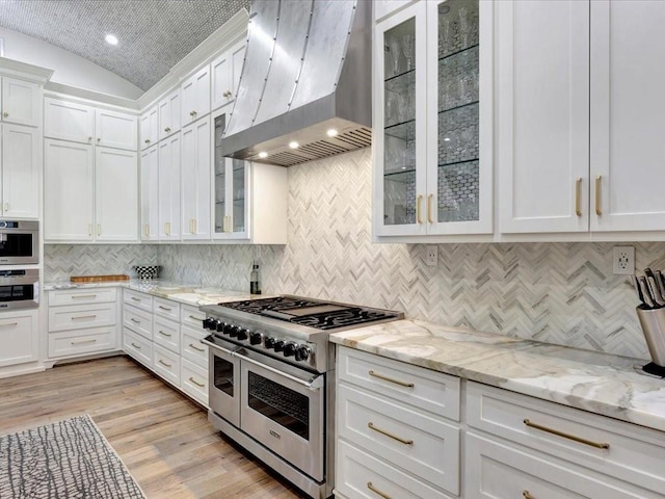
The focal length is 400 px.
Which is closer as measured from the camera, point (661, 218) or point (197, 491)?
point (661, 218)

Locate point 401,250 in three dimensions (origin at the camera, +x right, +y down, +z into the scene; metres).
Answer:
(0.42, 0.00, 2.46)

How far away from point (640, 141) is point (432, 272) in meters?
1.19

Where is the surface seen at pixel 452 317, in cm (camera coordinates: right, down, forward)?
(66, 37, 221)

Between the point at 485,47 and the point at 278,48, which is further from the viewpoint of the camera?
the point at 278,48

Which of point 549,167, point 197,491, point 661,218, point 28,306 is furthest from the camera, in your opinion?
point 28,306

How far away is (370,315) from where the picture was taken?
239cm

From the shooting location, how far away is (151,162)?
15.5 feet

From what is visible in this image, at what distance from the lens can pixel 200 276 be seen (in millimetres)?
4566

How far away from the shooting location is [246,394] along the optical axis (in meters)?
2.51

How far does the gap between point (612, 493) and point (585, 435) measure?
0.51 feet

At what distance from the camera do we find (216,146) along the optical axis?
3533 millimetres

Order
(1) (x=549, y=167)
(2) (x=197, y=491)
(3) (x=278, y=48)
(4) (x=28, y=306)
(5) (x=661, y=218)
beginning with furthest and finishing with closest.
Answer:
(4) (x=28, y=306) → (3) (x=278, y=48) → (2) (x=197, y=491) → (1) (x=549, y=167) → (5) (x=661, y=218)

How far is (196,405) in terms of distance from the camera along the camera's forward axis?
336 cm

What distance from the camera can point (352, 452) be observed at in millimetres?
1925

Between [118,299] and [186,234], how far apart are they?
1.57 meters

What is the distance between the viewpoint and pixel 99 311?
4.68m

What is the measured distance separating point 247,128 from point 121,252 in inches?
143

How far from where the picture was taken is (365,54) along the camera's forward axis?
85.4 inches

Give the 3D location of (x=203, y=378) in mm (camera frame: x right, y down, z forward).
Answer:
(-996, 996, 3104)

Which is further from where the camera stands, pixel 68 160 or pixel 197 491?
pixel 68 160

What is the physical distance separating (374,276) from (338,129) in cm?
96

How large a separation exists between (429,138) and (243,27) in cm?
205
